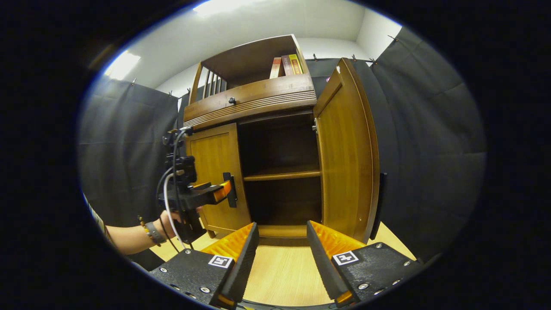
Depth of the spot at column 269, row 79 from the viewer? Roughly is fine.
It's roughly 0.46 m from the lens.
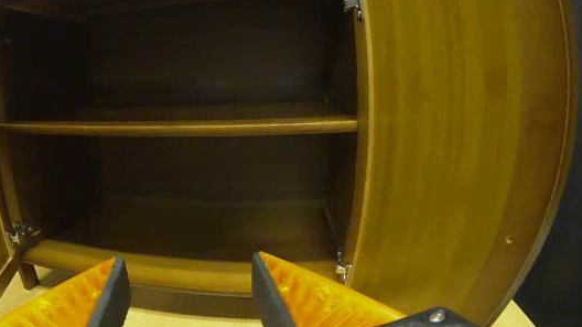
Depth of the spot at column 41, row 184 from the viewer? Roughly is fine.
It's roughly 0.60 m from the lens.
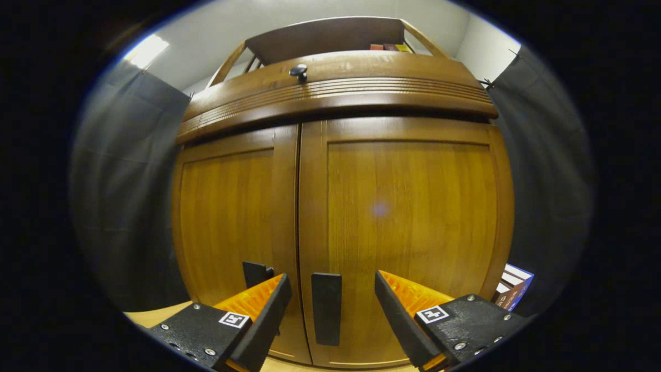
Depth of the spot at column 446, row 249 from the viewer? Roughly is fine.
It's roughly 0.17 m from the lens.
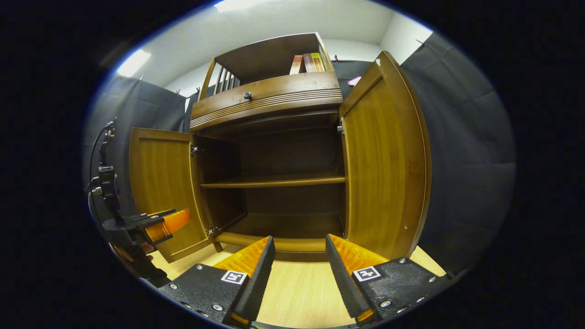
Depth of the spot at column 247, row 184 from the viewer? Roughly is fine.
It's roughly 0.49 m from the lens.
